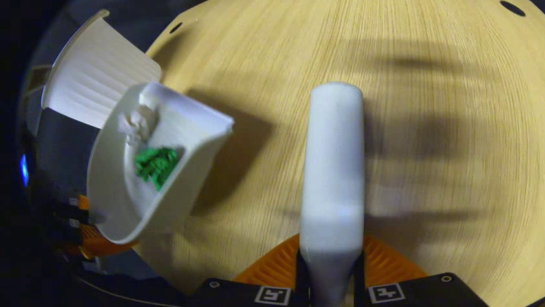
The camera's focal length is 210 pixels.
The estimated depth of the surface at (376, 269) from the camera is 69 mm.
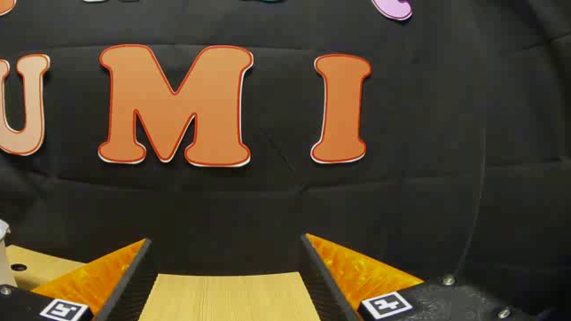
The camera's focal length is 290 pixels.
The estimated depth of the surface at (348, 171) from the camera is 693 mm.
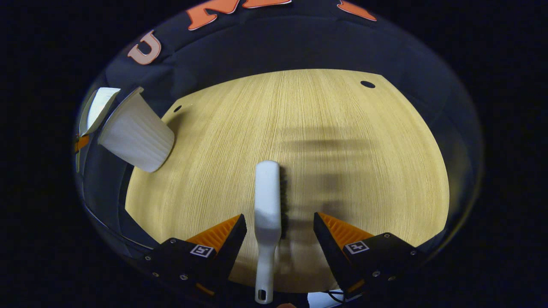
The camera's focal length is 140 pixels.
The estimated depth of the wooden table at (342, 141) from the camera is 235 mm.
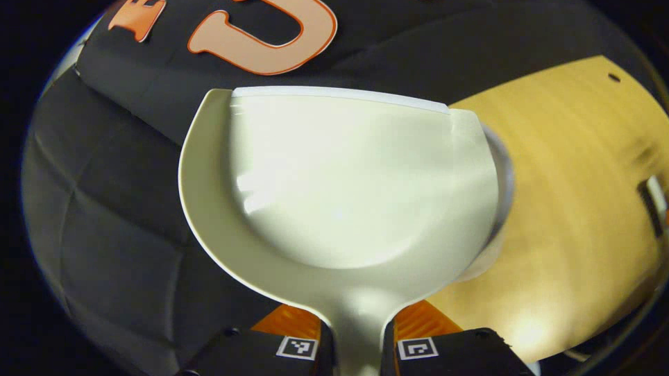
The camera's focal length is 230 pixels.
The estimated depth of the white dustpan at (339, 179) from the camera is 153 mm.
